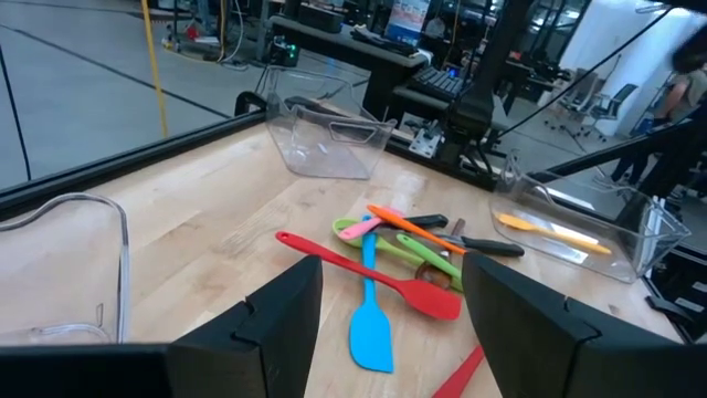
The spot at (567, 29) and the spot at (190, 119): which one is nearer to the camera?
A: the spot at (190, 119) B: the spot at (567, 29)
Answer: A: the spot at (190, 119)
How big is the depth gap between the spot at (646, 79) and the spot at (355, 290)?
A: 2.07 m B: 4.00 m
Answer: B: 4.00 m
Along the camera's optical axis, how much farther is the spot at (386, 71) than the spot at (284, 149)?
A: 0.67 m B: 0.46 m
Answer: B: 0.46 m
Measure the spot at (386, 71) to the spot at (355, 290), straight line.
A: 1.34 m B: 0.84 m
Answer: B: 0.84 m
